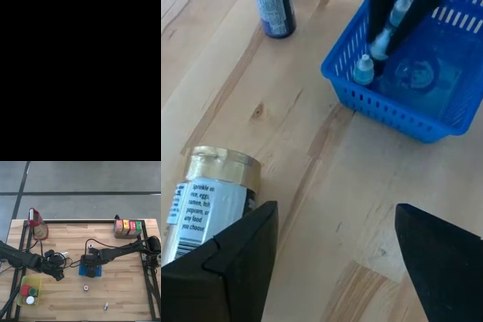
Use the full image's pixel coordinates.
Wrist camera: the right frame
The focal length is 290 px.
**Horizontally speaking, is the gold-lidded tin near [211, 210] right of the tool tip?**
No.

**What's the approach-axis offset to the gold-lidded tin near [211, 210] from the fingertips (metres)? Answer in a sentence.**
The fingertips would draw level with the gold-lidded tin near [211, 210] after a forward move of 0.071 m.

